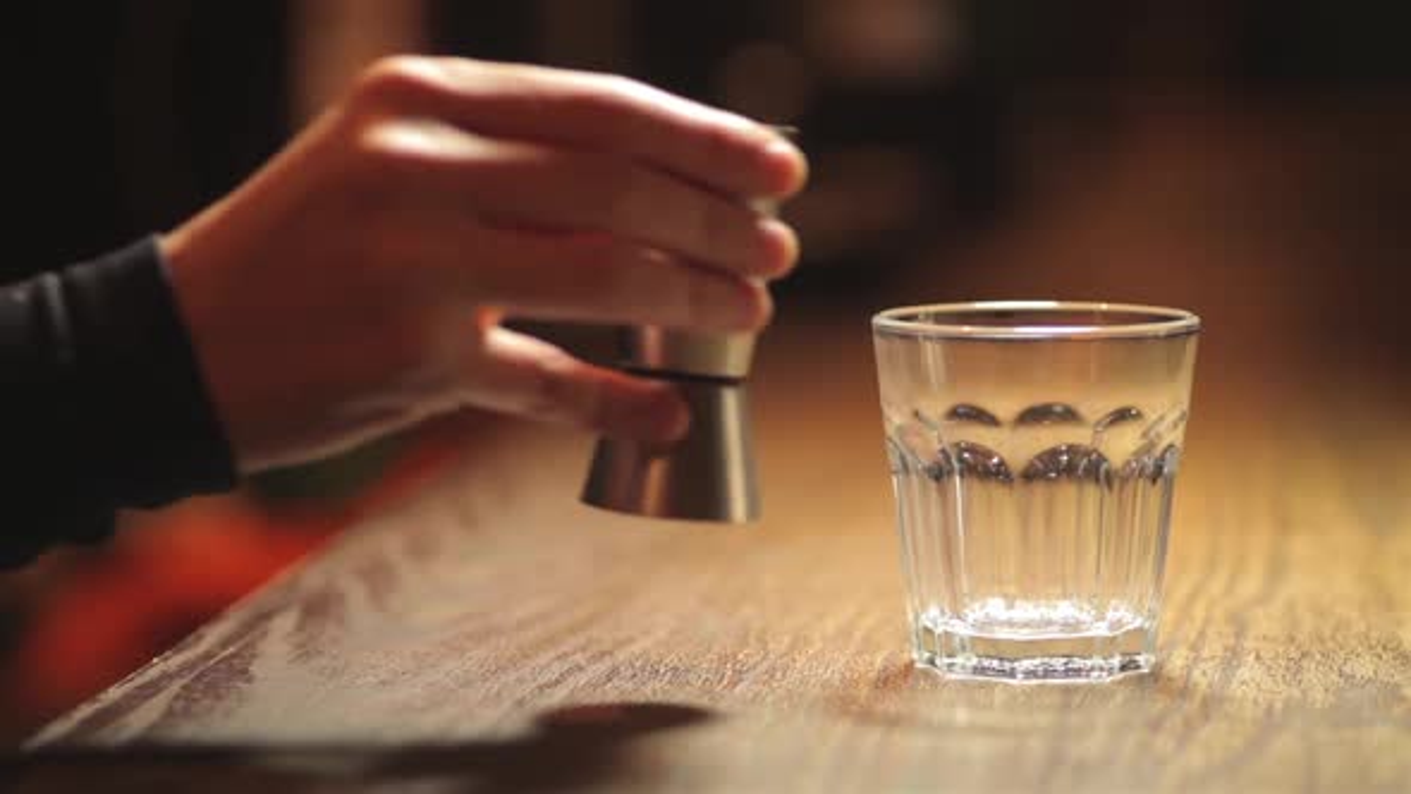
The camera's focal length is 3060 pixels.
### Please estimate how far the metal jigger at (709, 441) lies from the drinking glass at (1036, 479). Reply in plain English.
My estimate is 8.1 centimeters.

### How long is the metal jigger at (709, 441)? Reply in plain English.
It measures roughly 9.9 centimeters.

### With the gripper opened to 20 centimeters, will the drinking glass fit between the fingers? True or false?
true

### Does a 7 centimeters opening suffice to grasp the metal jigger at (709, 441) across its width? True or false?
true

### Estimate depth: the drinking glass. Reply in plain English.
It's roughly 75.0 centimeters from the lens.

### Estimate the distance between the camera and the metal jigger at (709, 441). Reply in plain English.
That's 74.6 centimeters.

